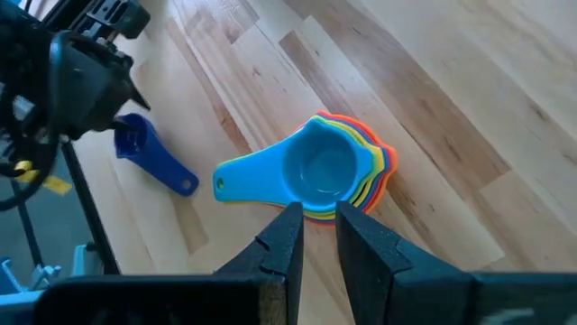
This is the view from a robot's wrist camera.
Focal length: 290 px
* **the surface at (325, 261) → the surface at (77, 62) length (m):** 0.256
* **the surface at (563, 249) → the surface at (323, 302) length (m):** 0.189
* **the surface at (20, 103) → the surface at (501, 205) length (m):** 0.403
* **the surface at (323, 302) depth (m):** 0.266
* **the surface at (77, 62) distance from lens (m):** 0.211
